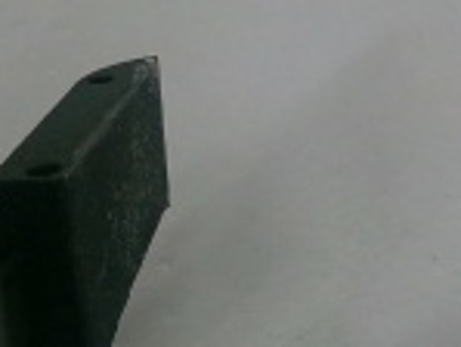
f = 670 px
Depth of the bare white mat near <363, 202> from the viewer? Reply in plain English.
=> The depth is 14.5 cm.
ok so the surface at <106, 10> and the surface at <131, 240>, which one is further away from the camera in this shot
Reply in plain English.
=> The surface at <106, 10> is further away.
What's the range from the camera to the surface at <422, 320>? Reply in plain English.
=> 13.7 cm, roughly.
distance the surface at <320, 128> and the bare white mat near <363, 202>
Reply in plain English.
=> I'd say 2.0 cm.
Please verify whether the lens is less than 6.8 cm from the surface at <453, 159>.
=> No.
